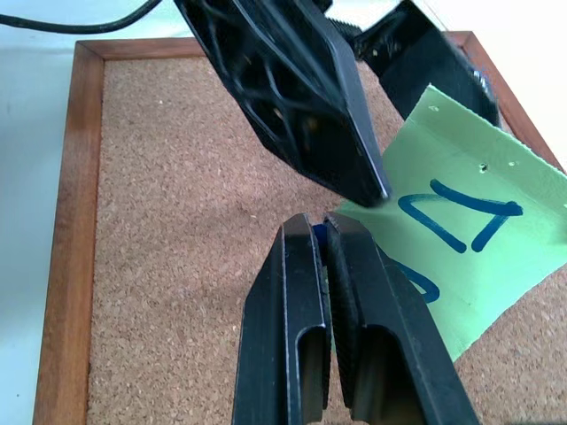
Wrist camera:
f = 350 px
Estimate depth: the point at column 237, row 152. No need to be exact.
20 centimeters
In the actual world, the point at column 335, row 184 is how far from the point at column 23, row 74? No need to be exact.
23 centimeters
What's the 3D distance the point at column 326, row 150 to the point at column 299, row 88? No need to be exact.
2 centimeters
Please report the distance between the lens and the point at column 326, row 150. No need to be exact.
10 centimeters
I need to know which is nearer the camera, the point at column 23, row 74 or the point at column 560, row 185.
The point at column 560, row 185
